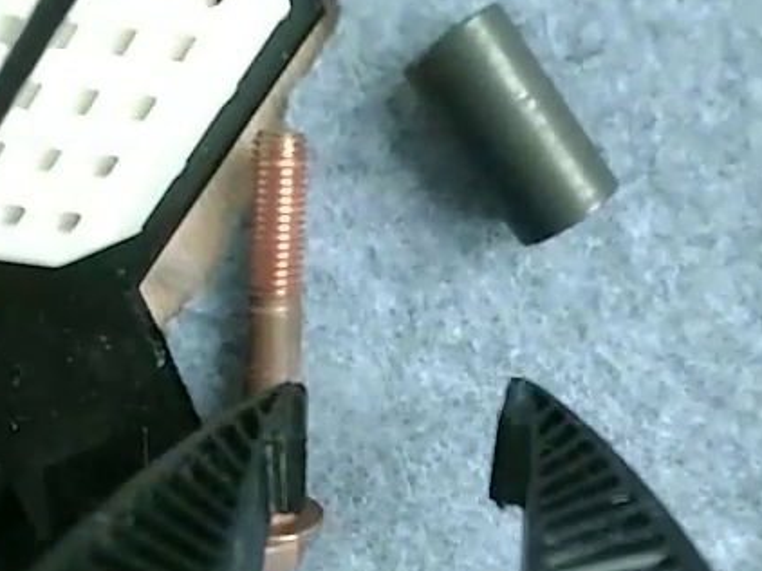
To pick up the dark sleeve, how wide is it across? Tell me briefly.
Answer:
About 1.6 centimetres.
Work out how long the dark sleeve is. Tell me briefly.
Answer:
Best guess, 3.4 centimetres.
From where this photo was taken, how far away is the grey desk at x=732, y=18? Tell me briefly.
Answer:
12.8 centimetres from the camera.
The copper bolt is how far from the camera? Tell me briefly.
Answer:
Its depth is about 13.5 centimetres.
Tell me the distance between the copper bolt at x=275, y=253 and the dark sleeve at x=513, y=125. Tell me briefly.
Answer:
I'd say 4.4 centimetres.
